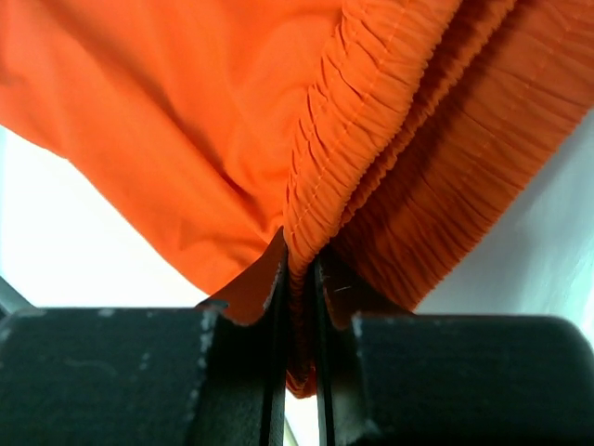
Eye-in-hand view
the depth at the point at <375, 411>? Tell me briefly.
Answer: The estimated depth of the point at <375, 411> from the camera is 34 mm.
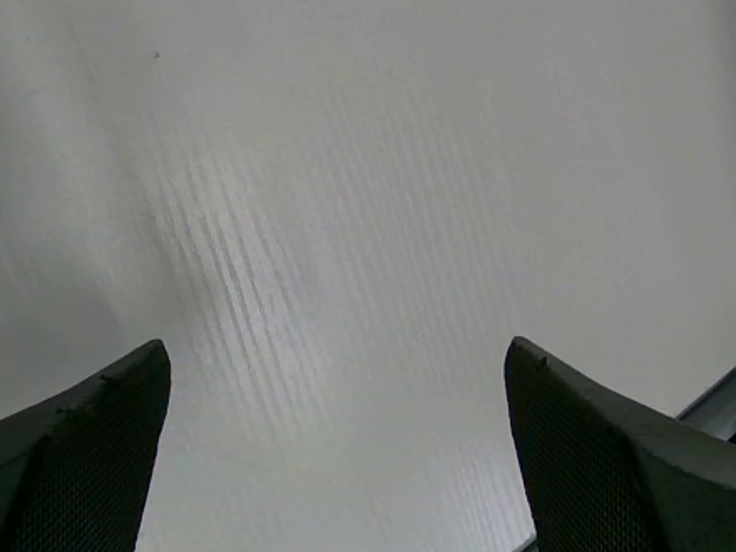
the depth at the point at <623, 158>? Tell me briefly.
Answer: The estimated depth of the point at <623, 158> from the camera is 311 mm.
